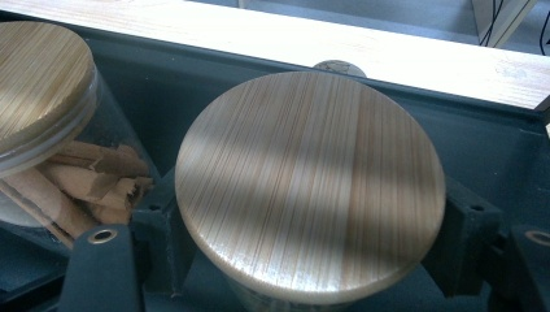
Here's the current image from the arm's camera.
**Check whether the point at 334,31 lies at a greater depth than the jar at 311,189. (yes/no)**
yes

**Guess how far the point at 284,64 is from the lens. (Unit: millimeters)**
210 mm

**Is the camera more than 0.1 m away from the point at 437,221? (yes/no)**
no

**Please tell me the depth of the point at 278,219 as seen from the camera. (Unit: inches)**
2.5 in

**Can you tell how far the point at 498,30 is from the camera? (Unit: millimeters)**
1165 mm

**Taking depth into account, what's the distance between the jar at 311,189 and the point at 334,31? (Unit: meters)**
0.241 m

